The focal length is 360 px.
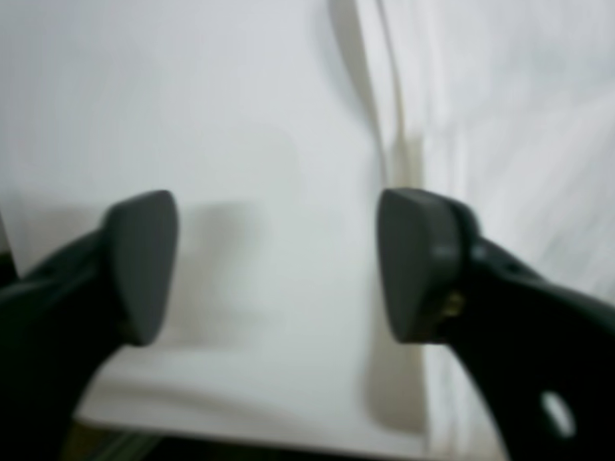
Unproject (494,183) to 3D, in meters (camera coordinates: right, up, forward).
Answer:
(0.081, 0.021, 0.163)

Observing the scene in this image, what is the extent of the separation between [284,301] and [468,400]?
0.353 feet

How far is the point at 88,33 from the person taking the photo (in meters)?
0.226

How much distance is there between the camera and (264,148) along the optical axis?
0.197 metres

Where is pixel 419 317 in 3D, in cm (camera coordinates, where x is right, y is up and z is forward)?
(2.5, -2.0, 8.2)

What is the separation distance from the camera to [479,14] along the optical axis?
0.499 feet

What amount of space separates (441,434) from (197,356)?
15.8 cm

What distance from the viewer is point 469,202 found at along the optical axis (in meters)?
0.166

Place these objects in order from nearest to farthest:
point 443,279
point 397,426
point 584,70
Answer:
point 443,279
point 584,70
point 397,426

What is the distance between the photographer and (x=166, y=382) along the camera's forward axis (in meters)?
0.261

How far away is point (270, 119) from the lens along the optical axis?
193 mm

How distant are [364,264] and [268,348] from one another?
0.084 meters

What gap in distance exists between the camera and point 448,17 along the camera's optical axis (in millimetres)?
156

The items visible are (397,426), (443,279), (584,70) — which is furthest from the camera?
(397,426)

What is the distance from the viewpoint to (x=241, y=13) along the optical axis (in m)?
0.187

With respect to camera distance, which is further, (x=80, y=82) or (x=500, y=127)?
(x=80, y=82)

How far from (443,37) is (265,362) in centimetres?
19.8

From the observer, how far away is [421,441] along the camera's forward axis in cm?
19.8

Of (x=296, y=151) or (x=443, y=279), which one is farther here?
(x=296, y=151)

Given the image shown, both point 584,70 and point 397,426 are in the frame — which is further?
point 397,426

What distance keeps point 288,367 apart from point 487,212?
5.55 inches

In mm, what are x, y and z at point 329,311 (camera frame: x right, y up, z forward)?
(12, -45, 203)

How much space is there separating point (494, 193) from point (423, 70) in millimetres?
62
